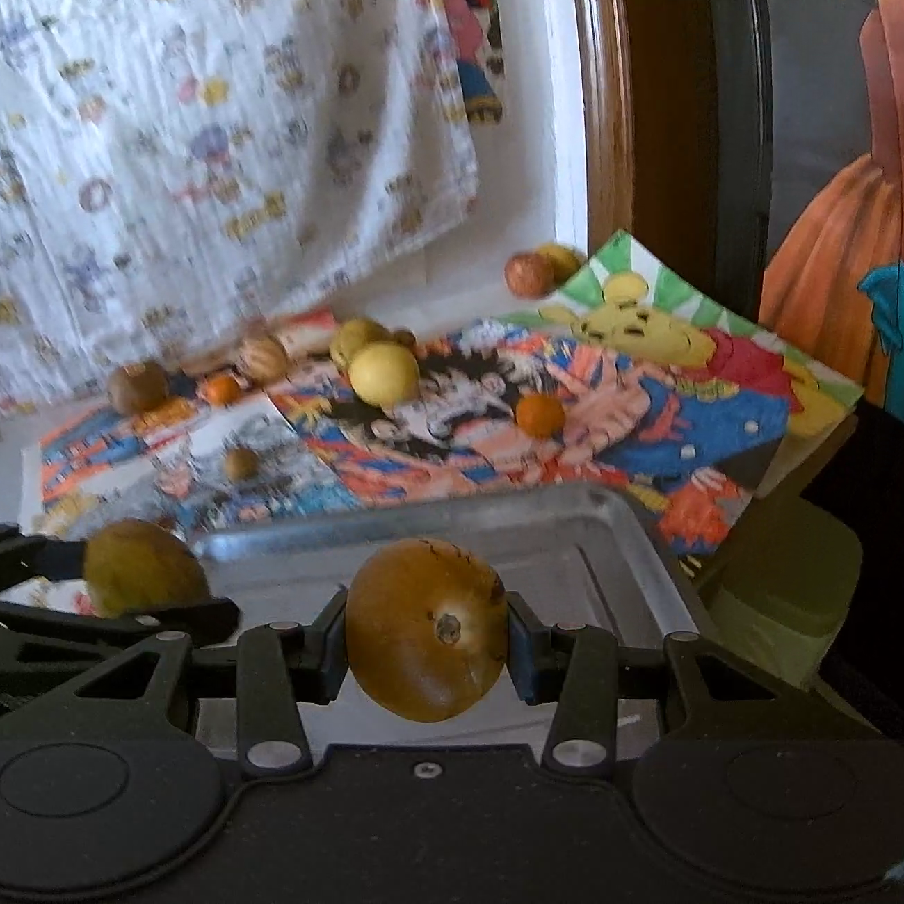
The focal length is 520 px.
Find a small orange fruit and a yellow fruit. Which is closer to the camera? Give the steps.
Small orange fruit: at (539, 416), depth ≈ 38.4 cm
Yellow fruit: at (423, 607), depth ≈ 11.6 cm
Compare the depths: 11.6 < 38.4
Closer to the camera: yellow fruit
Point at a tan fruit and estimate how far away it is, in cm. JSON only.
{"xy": [138, 566], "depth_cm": 18.2}
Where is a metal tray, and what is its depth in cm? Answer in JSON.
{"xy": [578, 551], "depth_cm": 29.4}
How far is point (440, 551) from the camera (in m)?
0.127
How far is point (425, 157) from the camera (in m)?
0.525
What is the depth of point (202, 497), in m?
0.370
